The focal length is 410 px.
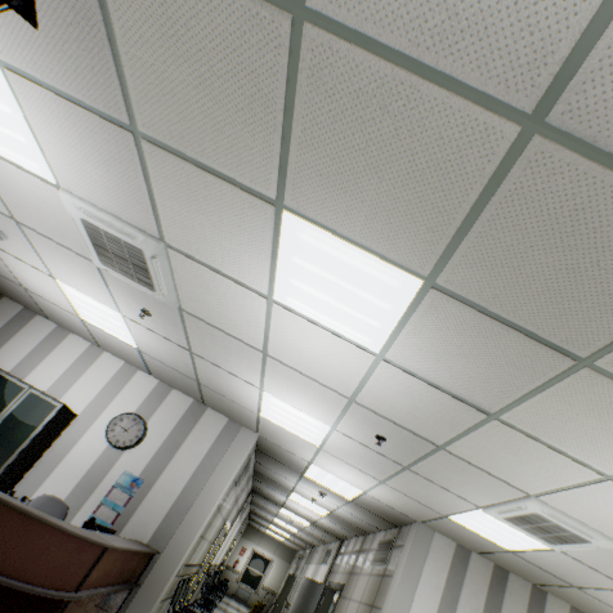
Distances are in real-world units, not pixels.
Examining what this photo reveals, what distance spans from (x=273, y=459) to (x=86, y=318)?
3894 millimetres

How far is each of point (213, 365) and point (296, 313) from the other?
222 centimetres

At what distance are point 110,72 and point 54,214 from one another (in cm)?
214

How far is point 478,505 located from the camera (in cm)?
454

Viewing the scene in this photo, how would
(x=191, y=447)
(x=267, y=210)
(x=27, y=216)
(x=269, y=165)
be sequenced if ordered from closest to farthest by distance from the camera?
(x=269, y=165) < (x=267, y=210) < (x=27, y=216) < (x=191, y=447)

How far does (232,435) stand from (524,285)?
18.3 ft

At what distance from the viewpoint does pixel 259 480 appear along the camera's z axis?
9.91 m

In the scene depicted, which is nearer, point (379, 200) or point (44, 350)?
point (379, 200)

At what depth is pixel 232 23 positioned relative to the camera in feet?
6.25

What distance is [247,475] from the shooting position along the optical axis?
870 cm

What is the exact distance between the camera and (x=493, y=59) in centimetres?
149

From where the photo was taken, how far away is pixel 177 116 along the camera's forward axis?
8.04 ft

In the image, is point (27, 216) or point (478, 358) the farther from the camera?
point (27, 216)

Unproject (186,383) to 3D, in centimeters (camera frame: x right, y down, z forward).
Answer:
(-182, 120, 637)

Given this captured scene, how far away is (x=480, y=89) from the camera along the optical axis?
5.18 ft

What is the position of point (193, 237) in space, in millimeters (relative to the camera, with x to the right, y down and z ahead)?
(-841, -501, 3268)

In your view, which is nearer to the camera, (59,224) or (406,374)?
(406,374)

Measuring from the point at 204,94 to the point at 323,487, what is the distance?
6835 millimetres

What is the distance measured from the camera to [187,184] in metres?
2.84

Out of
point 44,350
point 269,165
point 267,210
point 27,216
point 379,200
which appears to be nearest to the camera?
point 379,200

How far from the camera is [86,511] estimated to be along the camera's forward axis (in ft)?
19.1

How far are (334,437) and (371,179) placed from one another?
12.4 feet

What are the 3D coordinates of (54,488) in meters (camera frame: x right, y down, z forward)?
(-3.58, 2.64, 5.94)
